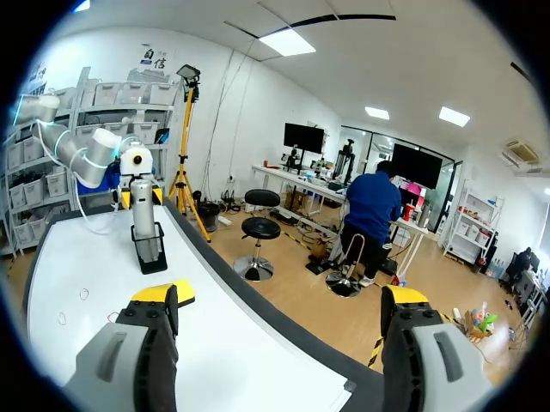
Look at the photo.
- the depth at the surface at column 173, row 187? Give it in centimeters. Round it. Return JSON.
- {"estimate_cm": 184}
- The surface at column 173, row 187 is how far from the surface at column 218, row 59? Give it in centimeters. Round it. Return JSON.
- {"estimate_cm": 209}
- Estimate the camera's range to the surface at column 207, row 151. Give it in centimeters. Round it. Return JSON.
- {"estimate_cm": 253}
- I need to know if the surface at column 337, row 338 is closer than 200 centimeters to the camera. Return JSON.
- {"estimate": true}
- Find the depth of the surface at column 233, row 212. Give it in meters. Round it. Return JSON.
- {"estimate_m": 2.73}
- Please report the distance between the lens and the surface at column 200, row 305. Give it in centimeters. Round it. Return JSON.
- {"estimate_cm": 30}
